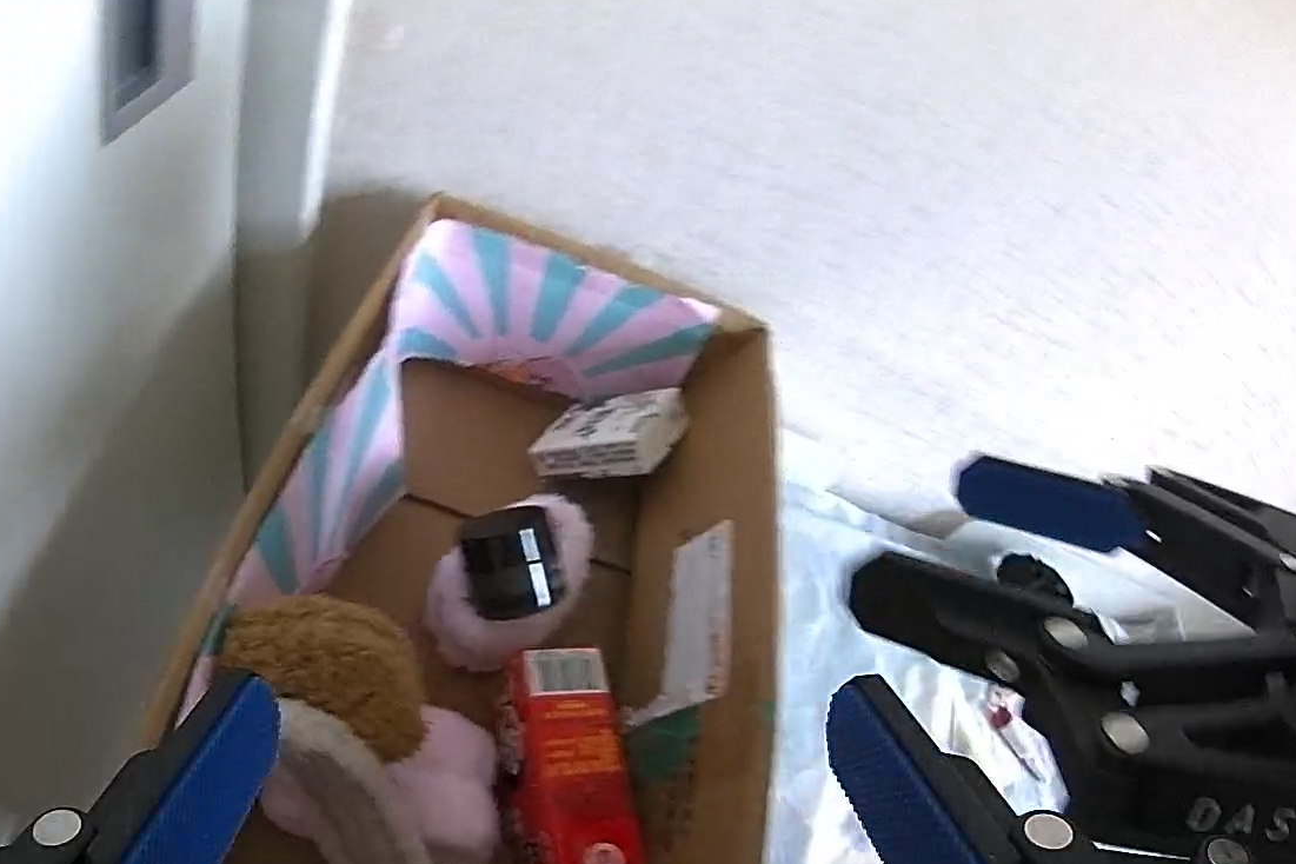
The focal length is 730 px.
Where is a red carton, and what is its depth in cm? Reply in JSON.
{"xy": [572, 781], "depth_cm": 24.9}
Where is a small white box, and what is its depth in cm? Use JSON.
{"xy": [610, 430], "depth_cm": 34.5}
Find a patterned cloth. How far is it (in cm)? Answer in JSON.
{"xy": [506, 300], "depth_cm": 32.7}
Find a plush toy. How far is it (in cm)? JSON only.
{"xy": [349, 673], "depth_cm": 20.9}
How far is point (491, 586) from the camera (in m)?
0.272
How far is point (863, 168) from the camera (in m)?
0.254
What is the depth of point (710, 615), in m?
0.280
